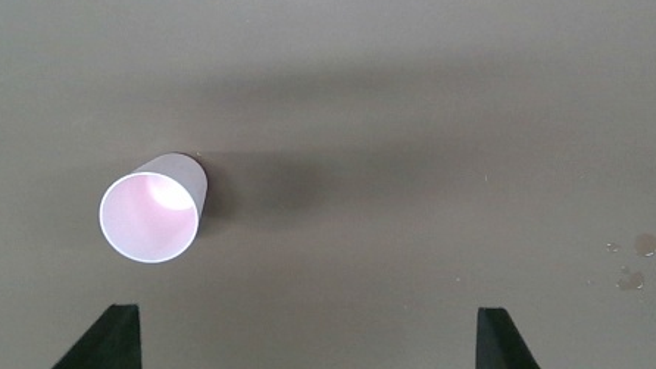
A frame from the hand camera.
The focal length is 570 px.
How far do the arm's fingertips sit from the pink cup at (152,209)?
Roughly 37 centimetres.
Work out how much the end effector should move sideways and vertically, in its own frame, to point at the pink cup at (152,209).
16 centimetres to the left, then 6 centimetres down.
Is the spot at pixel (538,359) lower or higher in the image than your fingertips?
Lower.
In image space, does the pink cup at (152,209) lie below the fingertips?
No.
